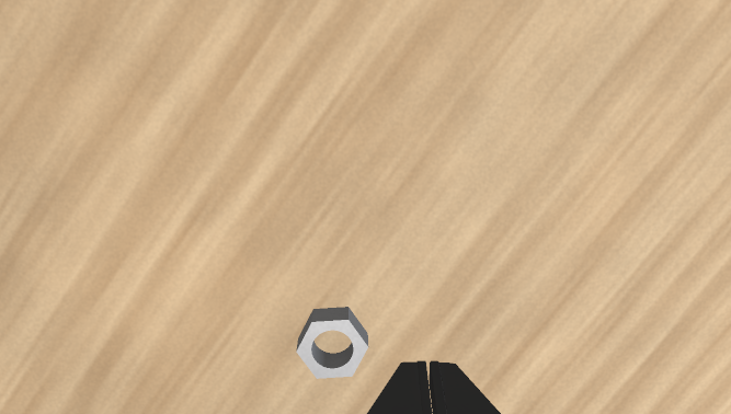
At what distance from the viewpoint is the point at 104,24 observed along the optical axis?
14.9 cm

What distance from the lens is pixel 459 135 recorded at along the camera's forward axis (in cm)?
15.6

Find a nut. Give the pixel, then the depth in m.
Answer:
[331,360], 0.165 m

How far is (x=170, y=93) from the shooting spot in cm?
15.3

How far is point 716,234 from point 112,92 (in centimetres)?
12.5

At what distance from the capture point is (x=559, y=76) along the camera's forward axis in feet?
0.502

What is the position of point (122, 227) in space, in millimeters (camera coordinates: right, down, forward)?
(-49, 4, 160)

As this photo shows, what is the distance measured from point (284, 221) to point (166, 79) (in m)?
0.036

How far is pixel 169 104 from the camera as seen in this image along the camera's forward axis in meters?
0.153

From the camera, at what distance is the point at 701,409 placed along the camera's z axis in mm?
175

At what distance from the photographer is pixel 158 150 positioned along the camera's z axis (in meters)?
0.156

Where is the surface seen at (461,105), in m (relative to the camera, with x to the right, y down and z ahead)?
(0.019, -0.020, 0.154)

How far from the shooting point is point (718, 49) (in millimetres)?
152
